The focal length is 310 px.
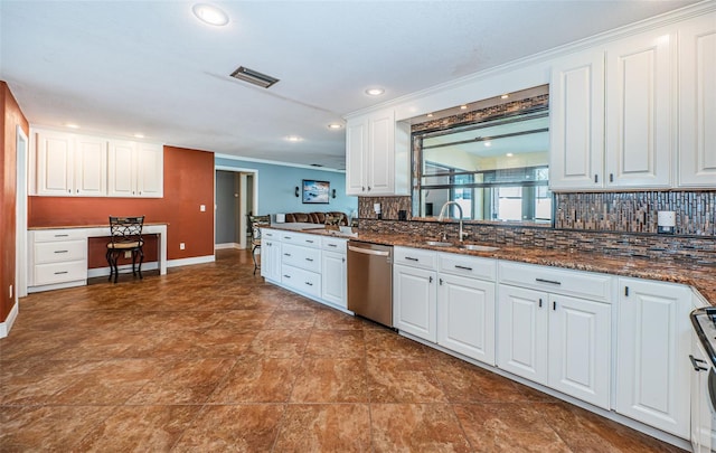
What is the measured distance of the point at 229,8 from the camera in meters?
1.85

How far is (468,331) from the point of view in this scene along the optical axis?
7.54ft

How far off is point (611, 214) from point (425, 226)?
5.20 feet

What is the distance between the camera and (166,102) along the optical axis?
11.4 feet

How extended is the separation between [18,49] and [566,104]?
4025 mm

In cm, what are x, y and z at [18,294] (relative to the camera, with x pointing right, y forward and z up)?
(-414, 384, -83)

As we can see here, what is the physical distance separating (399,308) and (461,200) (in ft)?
4.12

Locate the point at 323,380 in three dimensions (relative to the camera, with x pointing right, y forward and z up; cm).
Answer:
(-23, 214, -105)

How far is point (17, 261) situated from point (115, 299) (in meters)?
1.15

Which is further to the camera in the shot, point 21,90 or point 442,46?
point 21,90

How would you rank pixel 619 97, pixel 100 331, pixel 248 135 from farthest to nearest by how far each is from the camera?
pixel 248 135
pixel 100 331
pixel 619 97

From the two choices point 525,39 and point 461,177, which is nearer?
point 525,39

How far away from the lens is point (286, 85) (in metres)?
3.01

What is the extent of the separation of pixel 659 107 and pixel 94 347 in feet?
14.5

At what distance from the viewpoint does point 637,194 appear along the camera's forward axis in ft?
7.03

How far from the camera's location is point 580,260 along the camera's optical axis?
1.93 m

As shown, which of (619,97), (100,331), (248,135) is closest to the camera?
(619,97)

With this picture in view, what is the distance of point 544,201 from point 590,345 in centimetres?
124

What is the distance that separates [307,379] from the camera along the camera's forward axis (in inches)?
84.8

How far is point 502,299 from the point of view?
2.09m

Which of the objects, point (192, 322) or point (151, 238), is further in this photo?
point (151, 238)

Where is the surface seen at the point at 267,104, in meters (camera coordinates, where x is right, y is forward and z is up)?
(-1.02, 3.55, 1.37)

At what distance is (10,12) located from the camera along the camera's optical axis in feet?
6.23
